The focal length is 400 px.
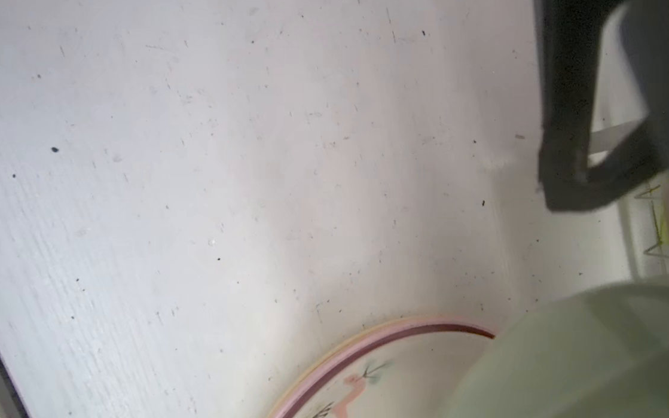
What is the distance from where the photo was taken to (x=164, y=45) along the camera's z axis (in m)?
0.210

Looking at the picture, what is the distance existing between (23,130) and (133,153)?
0.125 feet

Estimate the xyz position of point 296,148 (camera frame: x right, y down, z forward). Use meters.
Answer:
(-0.018, -0.029, 0.222)

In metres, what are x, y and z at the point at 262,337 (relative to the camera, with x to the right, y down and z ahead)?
(-0.035, 0.063, 0.216)

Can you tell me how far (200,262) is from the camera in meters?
0.210

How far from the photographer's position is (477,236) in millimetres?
248

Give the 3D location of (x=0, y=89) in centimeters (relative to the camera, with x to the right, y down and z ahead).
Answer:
(-12.9, -4.3, 19.6)

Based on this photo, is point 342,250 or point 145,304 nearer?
point 145,304

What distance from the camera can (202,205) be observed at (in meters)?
0.211

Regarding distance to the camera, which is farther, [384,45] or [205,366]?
[384,45]

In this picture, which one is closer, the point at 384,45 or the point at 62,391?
the point at 62,391

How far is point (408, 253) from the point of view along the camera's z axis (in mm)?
236

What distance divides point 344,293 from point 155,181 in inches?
4.08

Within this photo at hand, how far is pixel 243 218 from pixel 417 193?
0.097 meters

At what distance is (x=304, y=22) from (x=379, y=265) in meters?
0.127

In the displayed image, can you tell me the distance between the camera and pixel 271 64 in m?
0.221

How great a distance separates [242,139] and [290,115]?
27 millimetres

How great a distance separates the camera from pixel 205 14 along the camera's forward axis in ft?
0.702

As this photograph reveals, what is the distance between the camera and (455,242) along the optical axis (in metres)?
0.244

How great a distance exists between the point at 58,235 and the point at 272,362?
10.6 cm

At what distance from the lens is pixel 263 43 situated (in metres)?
0.220
